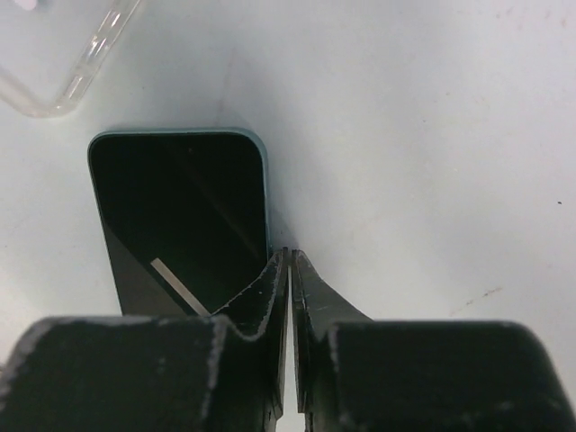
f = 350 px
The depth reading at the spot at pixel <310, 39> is 12.4cm.
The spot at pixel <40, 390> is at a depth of 3.1cm.
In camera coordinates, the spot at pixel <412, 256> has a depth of 14.7cm.
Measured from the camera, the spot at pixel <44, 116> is 14.2cm away.
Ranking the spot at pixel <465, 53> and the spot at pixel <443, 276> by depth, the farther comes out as the spot at pixel <443, 276>.
